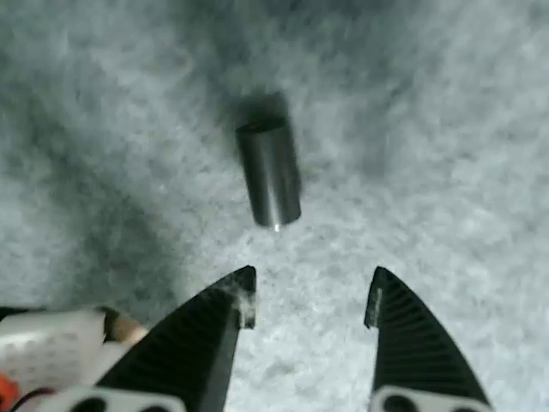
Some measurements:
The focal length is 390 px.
Operator: What depth would a depth sensor at the camera report for the dark metal sleeve near (268, 172)? Reply in plain English.
Robot: Roughly 5.3 inches.
Operator: For this image, is the camera closer to point (426, 342) or not, when compared with point (256, 396)?
Robot: yes
Operator: Check which of point (407, 254) and point (66, 298) is farther from the camera. Reply in plain English.
Robot: Point (66, 298), I'd say.
Operator: please estimate depth for point (214, 84)
Reply in plain English.
Robot: 5.2 inches from the camera.
Operator: Tell me the distance from the viewpoint to point (69, 260). Reply in plain English.
Robot: About 6.6 inches.
Operator: Using depth, how far is the dark metal sleeve near (268, 172) from point (407, 254)? Reply in plain English.
Robot: Somewhere around 2.5 inches.
Operator: How far does point (208, 91) lie from the point of view of this shot? Reply in plain English.
Robot: Close to 5.3 inches.
